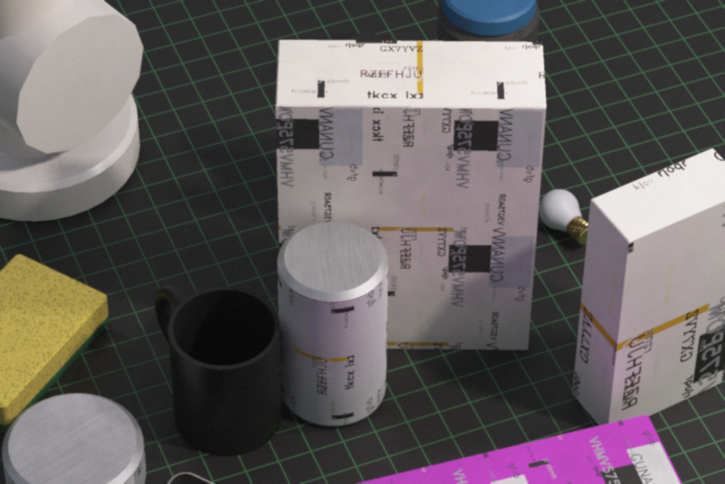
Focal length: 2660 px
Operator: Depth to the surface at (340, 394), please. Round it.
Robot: about 1.6 m
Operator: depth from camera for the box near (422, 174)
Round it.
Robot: about 1.6 m
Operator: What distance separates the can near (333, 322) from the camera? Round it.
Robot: about 1.6 m
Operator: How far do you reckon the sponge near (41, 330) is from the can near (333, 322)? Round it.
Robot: about 0.2 m
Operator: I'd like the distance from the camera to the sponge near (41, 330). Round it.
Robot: about 1.7 m
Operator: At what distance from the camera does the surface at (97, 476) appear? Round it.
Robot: about 1.6 m
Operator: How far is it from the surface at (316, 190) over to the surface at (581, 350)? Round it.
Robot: about 0.2 m
